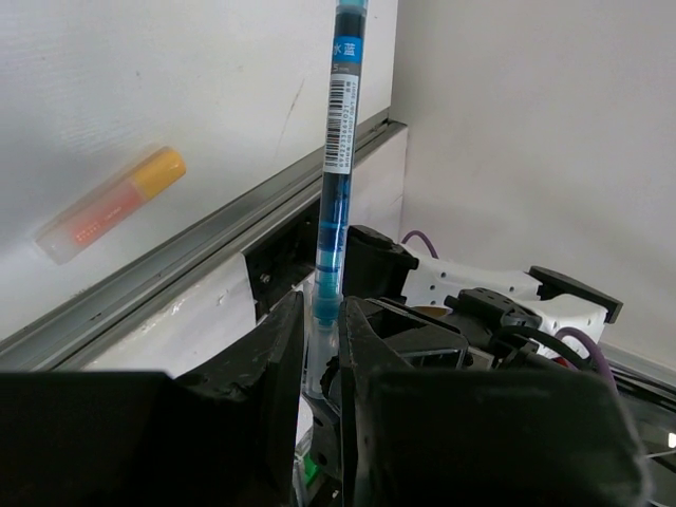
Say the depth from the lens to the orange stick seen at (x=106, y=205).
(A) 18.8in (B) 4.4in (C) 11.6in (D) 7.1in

C

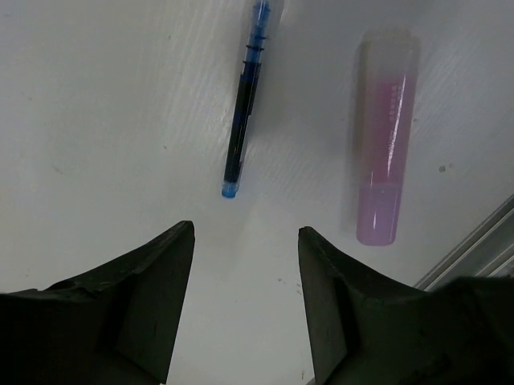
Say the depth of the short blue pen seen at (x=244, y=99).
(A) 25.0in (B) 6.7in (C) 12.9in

B

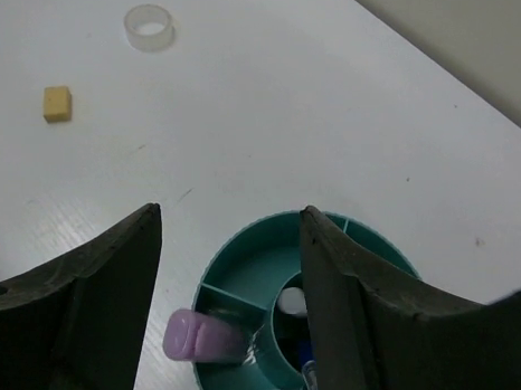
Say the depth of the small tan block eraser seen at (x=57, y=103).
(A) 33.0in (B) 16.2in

B

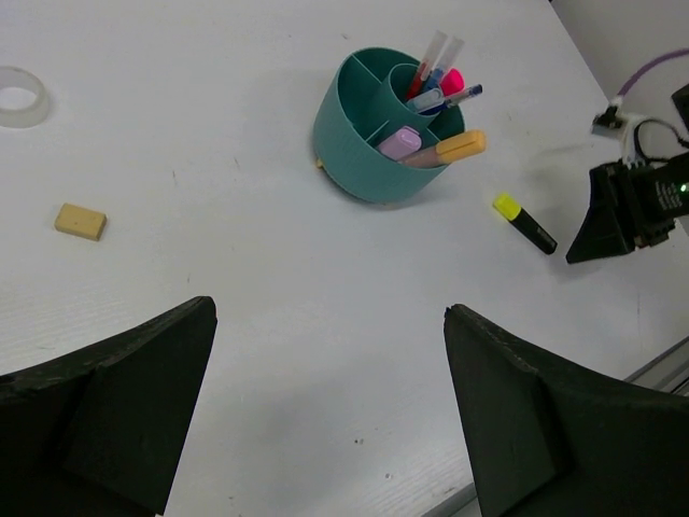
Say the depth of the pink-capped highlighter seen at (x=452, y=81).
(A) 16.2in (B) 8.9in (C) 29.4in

A

